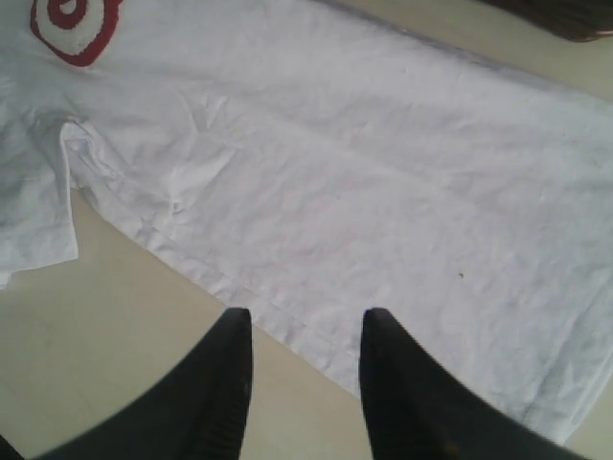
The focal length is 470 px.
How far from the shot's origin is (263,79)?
0.36 m

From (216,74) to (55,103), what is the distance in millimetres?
145

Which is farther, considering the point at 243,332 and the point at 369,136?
the point at 369,136

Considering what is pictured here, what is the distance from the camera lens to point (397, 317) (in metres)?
0.31

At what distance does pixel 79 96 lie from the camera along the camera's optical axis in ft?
1.29

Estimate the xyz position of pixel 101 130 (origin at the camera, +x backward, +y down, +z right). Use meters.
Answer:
(-0.383, -0.063, -0.164)

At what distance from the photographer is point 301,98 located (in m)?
0.35

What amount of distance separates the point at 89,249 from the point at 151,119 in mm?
113

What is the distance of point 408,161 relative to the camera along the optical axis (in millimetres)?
328

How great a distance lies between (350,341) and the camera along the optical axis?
315 millimetres

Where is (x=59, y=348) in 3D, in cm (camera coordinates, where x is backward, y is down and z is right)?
(-36.1, 10.5, -18.6)

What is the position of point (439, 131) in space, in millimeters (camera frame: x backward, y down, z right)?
(-327, -54, 92)

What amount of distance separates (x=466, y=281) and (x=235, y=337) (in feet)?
0.79

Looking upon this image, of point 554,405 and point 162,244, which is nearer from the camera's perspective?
point 554,405

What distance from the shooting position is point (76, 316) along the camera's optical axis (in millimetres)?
363

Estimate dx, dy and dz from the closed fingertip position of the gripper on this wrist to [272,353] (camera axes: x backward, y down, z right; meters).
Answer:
(-0.205, 0.065, -0.024)

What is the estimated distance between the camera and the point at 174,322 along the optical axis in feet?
1.13

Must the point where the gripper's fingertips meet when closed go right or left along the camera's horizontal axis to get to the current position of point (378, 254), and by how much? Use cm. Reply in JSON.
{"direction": "right", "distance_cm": 4.9}

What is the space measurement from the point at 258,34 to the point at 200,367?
327 millimetres

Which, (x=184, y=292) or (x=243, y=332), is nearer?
(x=243, y=332)

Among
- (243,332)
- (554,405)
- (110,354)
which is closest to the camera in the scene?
(243,332)

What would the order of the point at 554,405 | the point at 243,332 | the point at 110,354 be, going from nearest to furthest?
1. the point at 243,332
2. the point at 554,405
3. the point at 110,354

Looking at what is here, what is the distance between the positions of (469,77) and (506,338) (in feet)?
0.58

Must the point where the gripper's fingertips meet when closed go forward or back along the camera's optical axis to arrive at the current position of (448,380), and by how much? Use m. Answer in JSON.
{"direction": "back", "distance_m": 0.036}

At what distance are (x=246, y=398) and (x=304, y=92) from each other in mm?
275

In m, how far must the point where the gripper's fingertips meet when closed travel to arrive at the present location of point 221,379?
0.04

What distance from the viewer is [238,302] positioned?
0.34 meters
